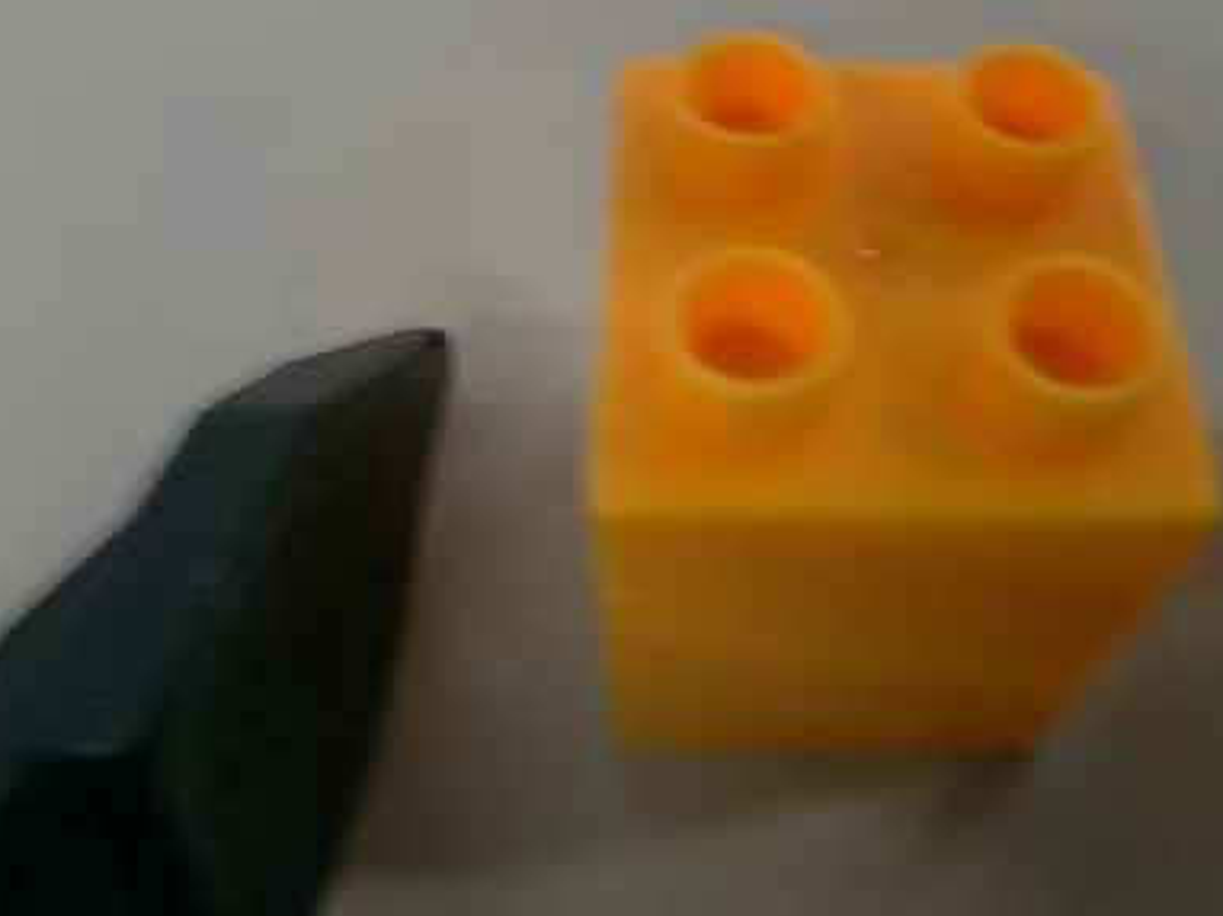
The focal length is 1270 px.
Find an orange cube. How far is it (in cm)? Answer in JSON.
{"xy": [875, 398], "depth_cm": 7.3}
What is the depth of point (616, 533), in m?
0.069
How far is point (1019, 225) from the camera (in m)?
0.082
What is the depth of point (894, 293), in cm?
7.8
